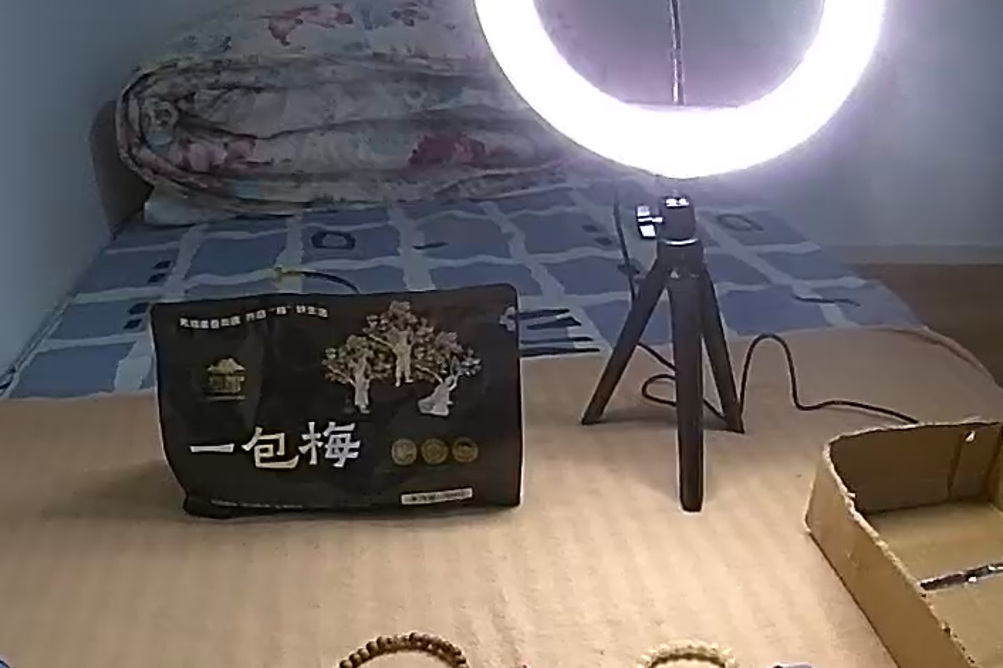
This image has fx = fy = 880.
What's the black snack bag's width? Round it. 14 centimeters
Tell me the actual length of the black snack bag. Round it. 24 centimeters
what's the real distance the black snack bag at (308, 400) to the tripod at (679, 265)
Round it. 26 centimeters
